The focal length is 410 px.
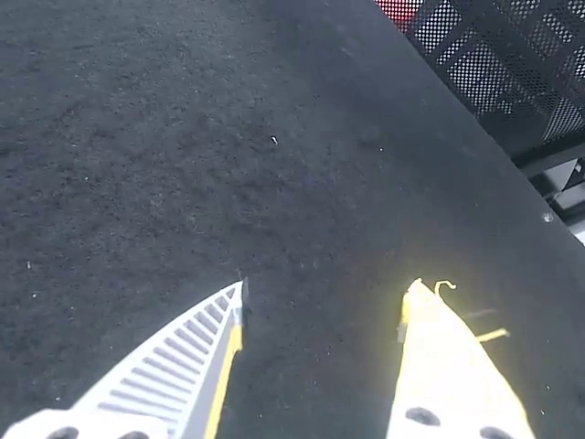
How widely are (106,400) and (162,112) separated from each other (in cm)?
18.4

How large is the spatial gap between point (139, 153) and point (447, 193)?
0.757 ft

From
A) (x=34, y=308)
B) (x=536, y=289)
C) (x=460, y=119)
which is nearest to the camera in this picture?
(x=34, y=308)

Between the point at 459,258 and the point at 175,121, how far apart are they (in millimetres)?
212

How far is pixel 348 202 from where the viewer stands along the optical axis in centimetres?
26.8

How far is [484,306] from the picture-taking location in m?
0.284

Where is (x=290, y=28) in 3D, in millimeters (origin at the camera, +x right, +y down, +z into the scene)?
(6, -147, 329)

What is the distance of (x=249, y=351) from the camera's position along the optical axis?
19.2cm

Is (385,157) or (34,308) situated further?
(385,157)

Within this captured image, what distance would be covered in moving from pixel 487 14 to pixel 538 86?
0.331 ft

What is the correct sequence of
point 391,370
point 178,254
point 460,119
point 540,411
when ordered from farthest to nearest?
point 460,119, point 540,411, point 391,370, point 178,254

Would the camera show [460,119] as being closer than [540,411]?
No

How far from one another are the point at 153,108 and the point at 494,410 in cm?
21.2

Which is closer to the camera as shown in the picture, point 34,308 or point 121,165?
point 34,308

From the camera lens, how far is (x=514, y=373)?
268mm

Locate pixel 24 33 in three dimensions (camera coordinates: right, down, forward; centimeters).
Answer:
(-13.3, -9.4, 21.4)

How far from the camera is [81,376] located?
0.158 m

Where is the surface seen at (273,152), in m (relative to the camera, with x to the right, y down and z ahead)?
(-0.005, -0.039, 0.258)

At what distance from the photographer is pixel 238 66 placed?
27.9 cm

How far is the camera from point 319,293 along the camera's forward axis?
225mm

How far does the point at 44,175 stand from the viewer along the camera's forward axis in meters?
0.186

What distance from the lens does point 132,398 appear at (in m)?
0.079

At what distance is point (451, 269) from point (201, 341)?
9.11 inches
